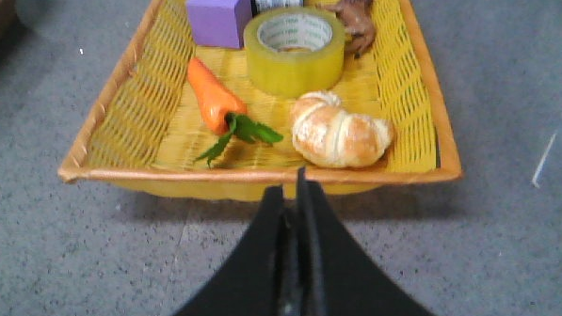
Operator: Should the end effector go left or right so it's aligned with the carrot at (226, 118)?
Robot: Left!
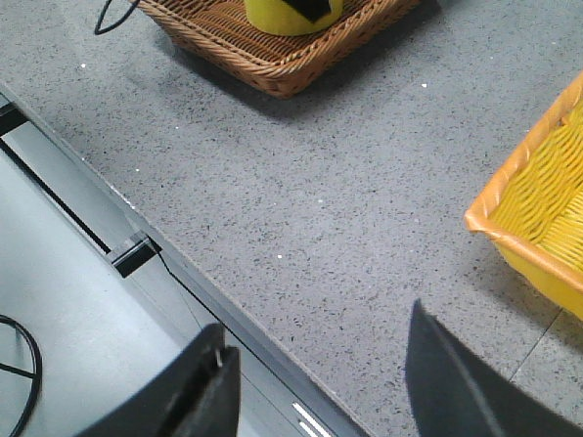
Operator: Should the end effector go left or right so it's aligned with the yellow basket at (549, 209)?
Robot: Right!
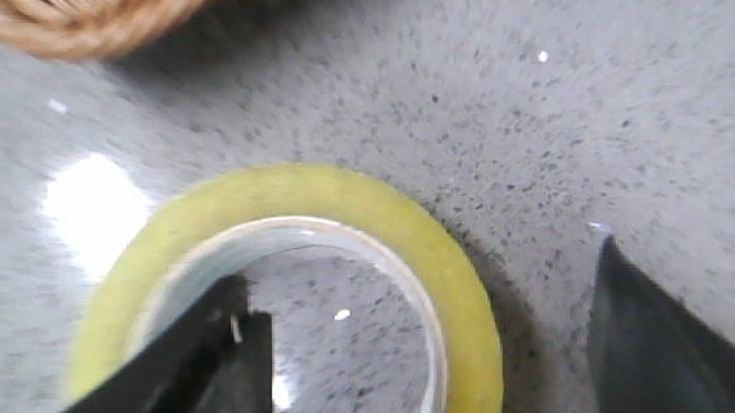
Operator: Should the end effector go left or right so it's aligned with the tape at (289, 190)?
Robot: Left!
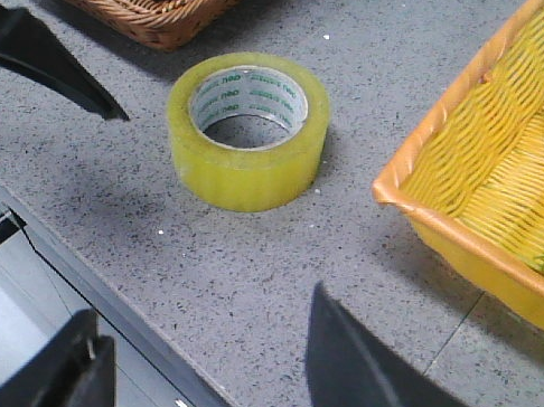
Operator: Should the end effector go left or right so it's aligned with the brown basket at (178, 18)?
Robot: Left!
